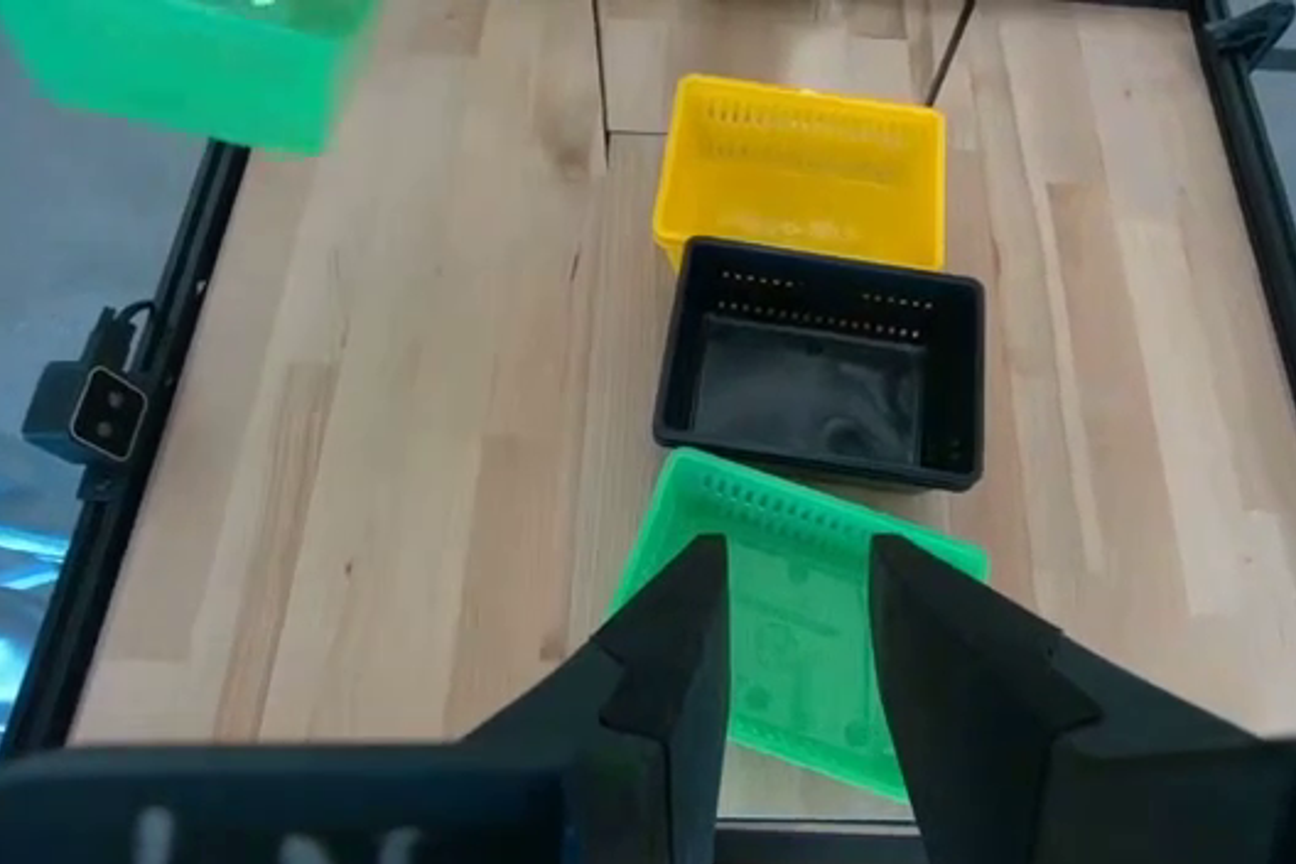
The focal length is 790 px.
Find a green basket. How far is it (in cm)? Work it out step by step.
Position in the image: (806, 715)
Endpoints: (742, 744), (832, 498)
Apparent size = √((832 − 742)² + (744 − 498)²) = 262 px
Physical size ≈ 12.4 cm
Distance = focal length × physical size / apparent size = 790 × 12.4 / 262 = 37.4 cm
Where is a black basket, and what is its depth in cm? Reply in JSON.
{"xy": [823, 357], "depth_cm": 45.1}
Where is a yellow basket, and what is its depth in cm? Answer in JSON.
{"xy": [801, 170], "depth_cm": 48.9}
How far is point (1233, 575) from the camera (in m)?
0.46
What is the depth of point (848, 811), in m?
0.40
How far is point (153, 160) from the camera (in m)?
1.30
